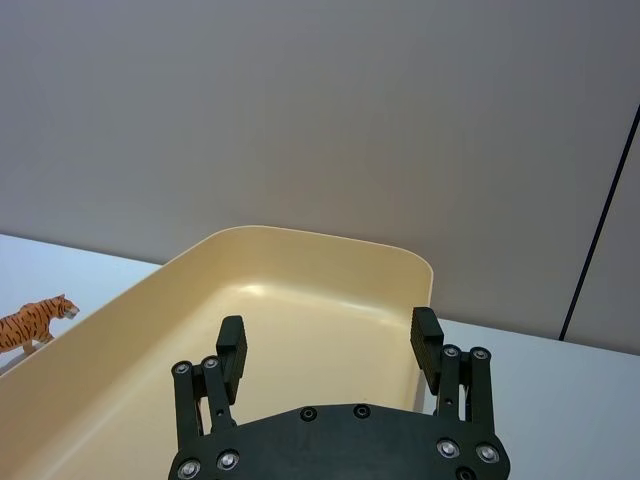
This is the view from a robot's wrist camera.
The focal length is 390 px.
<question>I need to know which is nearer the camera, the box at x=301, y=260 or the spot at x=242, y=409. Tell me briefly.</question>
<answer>The spot at x=242, y=409 is in front.</answer>
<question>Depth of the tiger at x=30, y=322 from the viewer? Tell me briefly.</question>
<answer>Roughly 0.367 m.</answer>
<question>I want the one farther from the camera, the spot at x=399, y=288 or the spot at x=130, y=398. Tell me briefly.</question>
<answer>The spot at x=399, y=288 is deeper.</answer>
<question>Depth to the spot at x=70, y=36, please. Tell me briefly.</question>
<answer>0.428 m.</answer>
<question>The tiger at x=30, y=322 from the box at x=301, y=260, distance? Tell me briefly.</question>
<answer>approx 0.272 m</answer>
